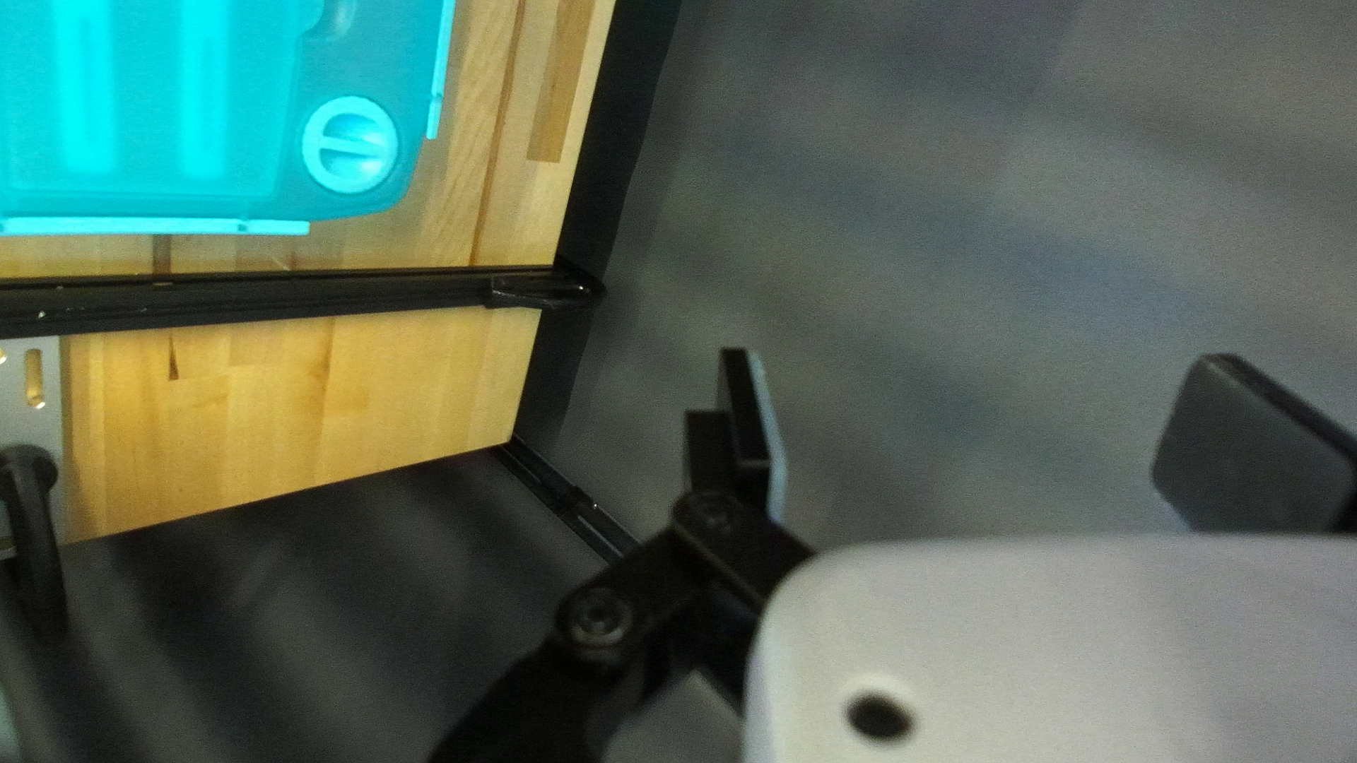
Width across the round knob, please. 40 mm
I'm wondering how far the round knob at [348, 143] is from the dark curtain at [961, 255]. 385 mm
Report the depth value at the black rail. 398 mm
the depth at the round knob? 317 mm
